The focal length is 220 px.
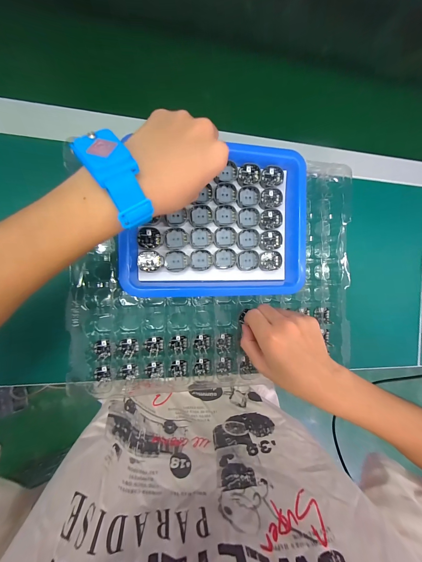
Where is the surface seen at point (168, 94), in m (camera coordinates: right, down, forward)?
(-0.184, -0.804, 0.930)

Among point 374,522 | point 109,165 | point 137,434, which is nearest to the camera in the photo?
point 109,165

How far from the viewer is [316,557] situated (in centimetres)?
18.0

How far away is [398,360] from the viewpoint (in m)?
0.378

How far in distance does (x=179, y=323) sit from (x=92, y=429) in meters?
0.142

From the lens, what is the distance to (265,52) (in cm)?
81.8

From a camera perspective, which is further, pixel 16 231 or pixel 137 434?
pixel 137 434

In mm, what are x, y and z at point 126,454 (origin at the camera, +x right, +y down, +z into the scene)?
(-90, 186, 232)

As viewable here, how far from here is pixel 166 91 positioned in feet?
3.078

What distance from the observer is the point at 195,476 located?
0.240m

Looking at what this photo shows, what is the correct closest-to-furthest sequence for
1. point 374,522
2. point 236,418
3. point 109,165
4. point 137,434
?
point 109,165 < point 374,522 < point 137,434 < point 236,418

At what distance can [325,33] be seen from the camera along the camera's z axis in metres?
0.739

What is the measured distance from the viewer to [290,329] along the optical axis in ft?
0.719

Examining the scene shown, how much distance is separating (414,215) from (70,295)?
52.4cm

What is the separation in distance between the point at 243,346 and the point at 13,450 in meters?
1.105

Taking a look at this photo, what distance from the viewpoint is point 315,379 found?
21.8 centimetres

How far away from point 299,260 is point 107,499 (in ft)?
1.008

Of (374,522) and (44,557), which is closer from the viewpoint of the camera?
(44,557)

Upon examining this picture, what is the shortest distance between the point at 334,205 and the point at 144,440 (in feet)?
1.316

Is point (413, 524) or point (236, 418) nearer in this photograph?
point (413, 524)

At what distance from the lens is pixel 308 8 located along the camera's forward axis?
27.90 inches

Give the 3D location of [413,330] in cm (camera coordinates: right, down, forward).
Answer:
(33.8, 8.2, 36.1)

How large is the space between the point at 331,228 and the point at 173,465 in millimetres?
367
